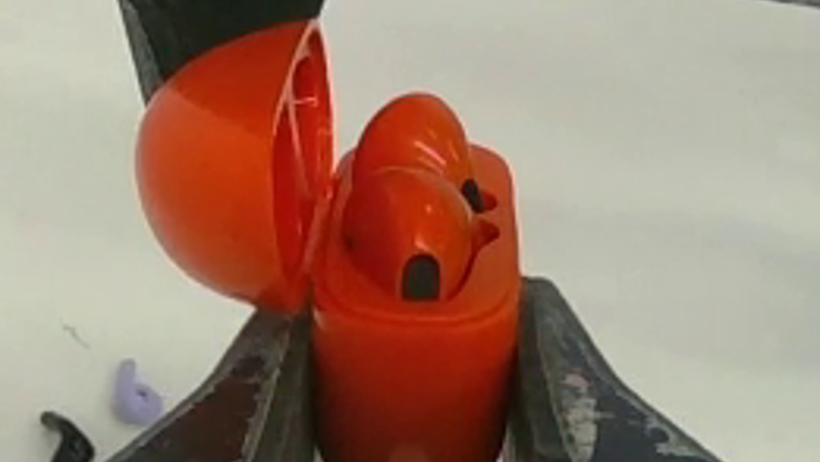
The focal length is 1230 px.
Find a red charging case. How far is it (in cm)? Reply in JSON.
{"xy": [249, 209], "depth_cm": 11.2}
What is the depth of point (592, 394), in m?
0.105
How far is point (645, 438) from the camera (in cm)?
9.5
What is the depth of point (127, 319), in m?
0.503
